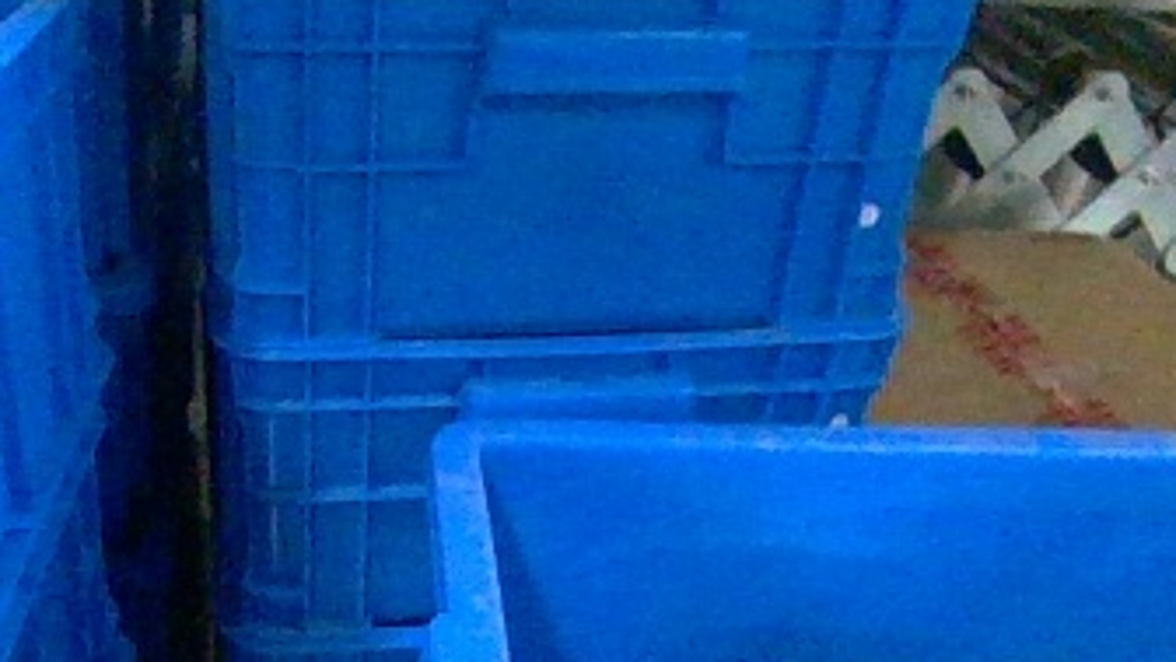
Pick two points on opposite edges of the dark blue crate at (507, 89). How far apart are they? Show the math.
Actual size ≈ 30.5 cm
Edge pixels: (208, 82), (933, 100)
Size in pixels = √((933 - 208)² + (100 - 82)²) = 725 px
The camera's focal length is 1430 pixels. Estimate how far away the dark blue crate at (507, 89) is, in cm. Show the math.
Depth = focal length · actual size / size in pixels = 1430 · 30.5 / 725 = 60.2 cm
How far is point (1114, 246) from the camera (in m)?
1.074
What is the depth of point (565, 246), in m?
0.604
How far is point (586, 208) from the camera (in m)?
0.598
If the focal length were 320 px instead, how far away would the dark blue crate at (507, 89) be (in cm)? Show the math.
Depth = focal length · actual size / size in pixels = 320 · 30.5 / 725 = 13.5 cm
